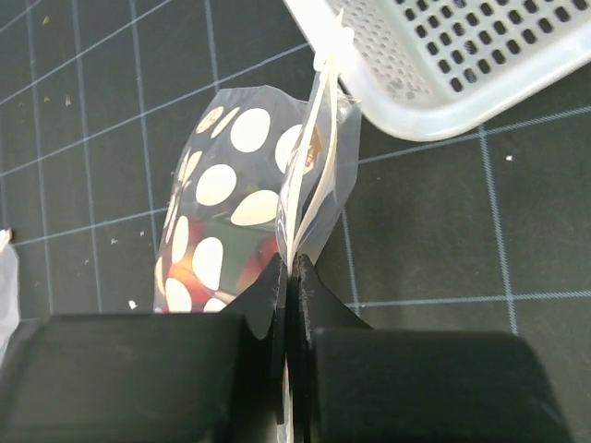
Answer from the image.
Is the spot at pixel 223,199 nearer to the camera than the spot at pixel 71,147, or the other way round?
The spot at pixel 223,199
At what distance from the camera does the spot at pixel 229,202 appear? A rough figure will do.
~20 centimeters
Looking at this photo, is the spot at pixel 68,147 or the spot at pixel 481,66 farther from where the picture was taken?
The spot at pixel 68,147
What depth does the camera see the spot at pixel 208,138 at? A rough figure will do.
~24 centimeters
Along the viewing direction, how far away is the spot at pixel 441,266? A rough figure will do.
~25 centimeters
